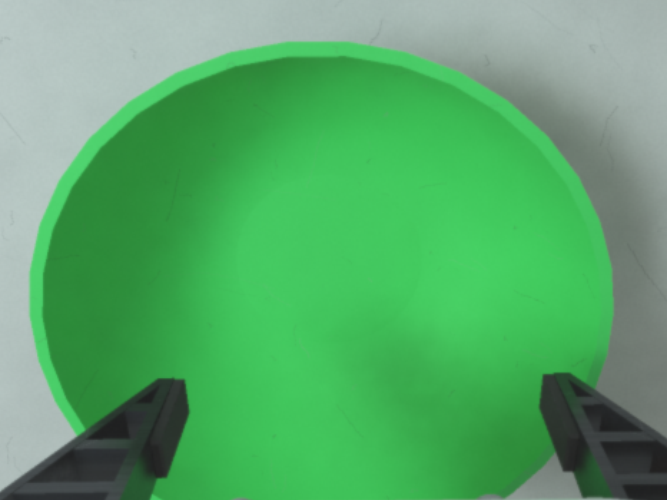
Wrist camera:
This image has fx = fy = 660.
can u tell if the bowl at <324, 277> is left or right of gripper
Use a full sentence.
Answer: For alignment with the bowl at <324, 277>, the direction of travel is left.
Where does point <66, 36> sit, left or right, with respect to the gripper? Use a full sentence.
Answer: Relative to my fingers, point <66, 36> is on my left.
What would it take, sideways and vertically, for the arm to point at point <371, 217>? Use a full sentence.
Answer: The lateral and vertical move bringing the gripper in line with point <371, 217> is 3 millimeters right and 14 millimeters up.
Along the gripper frame's vertical axis, how far is point <66, 36> from where the gripper points? Use a full sentence.
Answer: Measured in the wrist cam image, point <66, 36>'s vertical distance from the end effector's aim line is 65 millimeters up.
How far in front of the end effector tip, along its axis, is the bowl at <324, 277>? Use a full sentence.
Answer: Along the gripper's pointing direction, the bowl at <324, 277> lies ahead of the fingertips by 60 millimeters.
How far must the end effector move forward until its tips are level with point <66, 36>? Use a full sentence.
Answer: The gripper's remaining advance to be level with point <66, 36> is 67 millimeters.
In the direction the gripper is pointing, how far off is point <371, 217>? Use a full sentence.
Answer: Along the gripper's pointing direction, point <371, 217> lies ahead of the fingertips by 61 millimeters.
